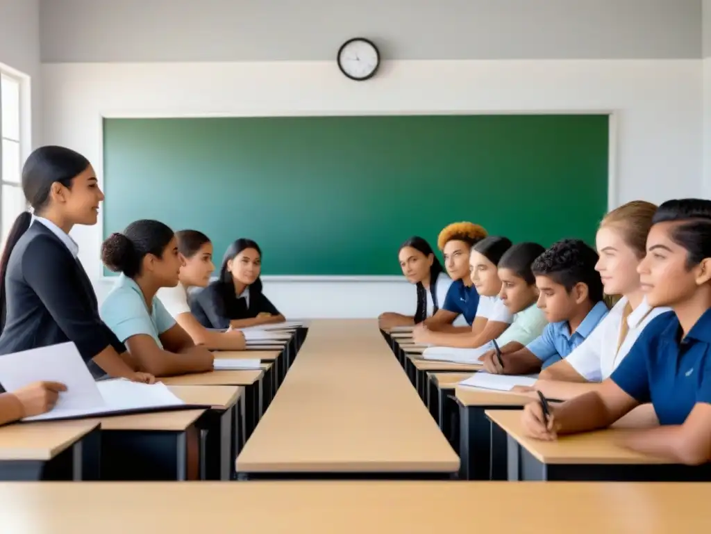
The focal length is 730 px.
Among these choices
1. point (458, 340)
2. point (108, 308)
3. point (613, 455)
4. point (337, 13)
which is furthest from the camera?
point (337, 13)

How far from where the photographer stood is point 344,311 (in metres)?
6.15

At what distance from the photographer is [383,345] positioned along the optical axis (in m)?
3.74

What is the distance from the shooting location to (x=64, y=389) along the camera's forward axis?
1767 mm

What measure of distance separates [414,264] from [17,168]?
3.31 metres

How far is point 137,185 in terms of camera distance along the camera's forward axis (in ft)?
19.9

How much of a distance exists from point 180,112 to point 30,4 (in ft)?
4.73

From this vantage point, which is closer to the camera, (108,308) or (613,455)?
(613,455)

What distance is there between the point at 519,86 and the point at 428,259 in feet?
6.90

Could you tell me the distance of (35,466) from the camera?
4.76 ft

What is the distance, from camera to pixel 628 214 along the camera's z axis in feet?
7.10

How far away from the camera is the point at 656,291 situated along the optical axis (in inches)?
62.1

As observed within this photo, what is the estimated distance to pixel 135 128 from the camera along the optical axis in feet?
19.8

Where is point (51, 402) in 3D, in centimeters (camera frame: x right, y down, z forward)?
(-73, 32, 174)

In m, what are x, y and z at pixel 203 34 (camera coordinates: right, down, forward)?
(-1.26, -1.92, 6.01)

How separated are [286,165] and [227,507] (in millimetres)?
5109

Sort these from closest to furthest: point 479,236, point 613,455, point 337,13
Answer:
1. point 613,455
2. point 479,236
3. point 337,13

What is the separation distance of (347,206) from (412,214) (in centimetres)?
54

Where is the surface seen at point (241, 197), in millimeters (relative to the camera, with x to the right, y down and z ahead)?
(-953, -577, 6074)

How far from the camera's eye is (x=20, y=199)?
575 cm

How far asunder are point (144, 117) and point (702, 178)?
15.2ft

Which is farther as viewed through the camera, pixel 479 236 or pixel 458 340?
pixel 479 236

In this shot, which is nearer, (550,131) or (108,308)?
(108,308)
